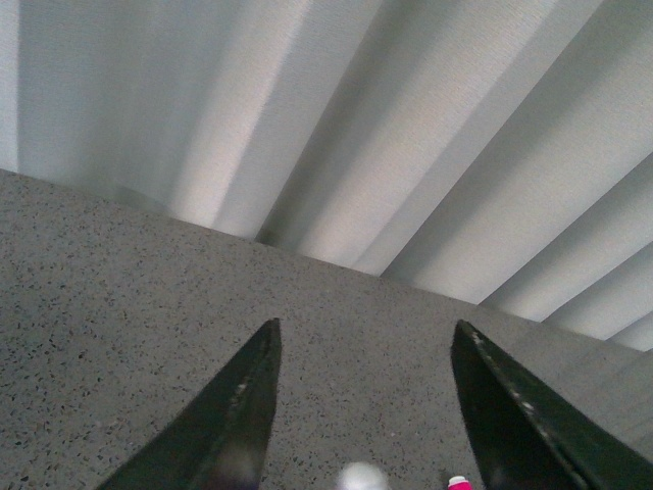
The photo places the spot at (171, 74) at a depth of 32.9cm.
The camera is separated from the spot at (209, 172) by 35.5cm.
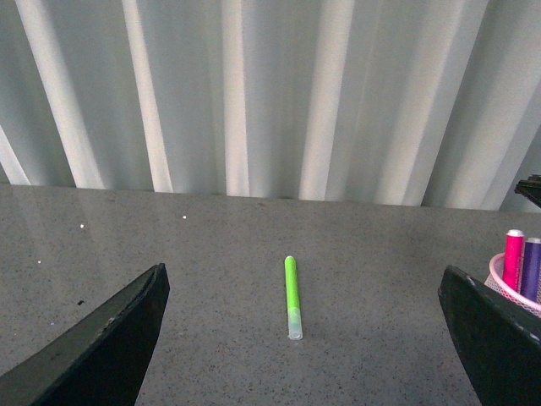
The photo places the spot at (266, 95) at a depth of 57.3cm.
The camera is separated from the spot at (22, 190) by 65.4cm.
